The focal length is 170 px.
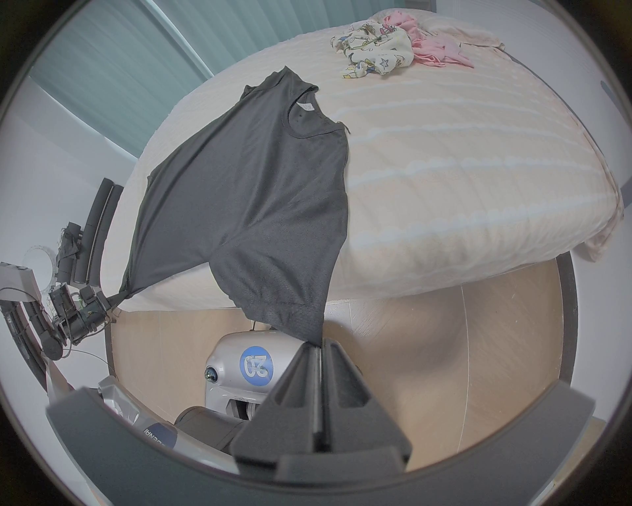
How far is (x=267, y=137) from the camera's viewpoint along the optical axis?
25.5 cm

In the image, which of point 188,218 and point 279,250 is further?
point 188,218

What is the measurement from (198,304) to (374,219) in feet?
1.23

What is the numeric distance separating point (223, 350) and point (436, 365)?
0.65m

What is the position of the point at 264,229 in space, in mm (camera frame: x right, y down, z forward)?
(-62, -29, 201)

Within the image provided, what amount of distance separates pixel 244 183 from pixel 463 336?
0.73 meters

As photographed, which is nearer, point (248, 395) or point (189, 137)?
point (248, 395)

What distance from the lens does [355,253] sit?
18.7 cm

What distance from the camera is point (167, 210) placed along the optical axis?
0.30 m

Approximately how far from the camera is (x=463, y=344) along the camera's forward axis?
0.41 m

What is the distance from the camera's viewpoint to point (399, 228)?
174 mm

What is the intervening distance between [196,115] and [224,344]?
0.84 meters

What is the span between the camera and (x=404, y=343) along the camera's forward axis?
1.557ft

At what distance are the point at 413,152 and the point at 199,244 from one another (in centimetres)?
34.2

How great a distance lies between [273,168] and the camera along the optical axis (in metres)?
0.23

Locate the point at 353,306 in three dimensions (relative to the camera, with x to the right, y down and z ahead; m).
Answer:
(0.128, 0.180, 0.560)

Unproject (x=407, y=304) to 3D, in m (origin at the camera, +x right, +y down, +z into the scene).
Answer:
(0.299, 0.167, 0.508)

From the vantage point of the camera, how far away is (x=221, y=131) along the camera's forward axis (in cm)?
32.5

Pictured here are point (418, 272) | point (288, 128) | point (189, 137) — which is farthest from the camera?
point (189, 137)

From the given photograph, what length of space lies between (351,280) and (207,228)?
23.3 cm

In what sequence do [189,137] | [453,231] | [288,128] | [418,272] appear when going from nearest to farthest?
[453,231] < [418,272] < [288,128] < [189,137]

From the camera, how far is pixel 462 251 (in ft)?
0.54

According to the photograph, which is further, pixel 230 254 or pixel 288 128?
pixel 288 128
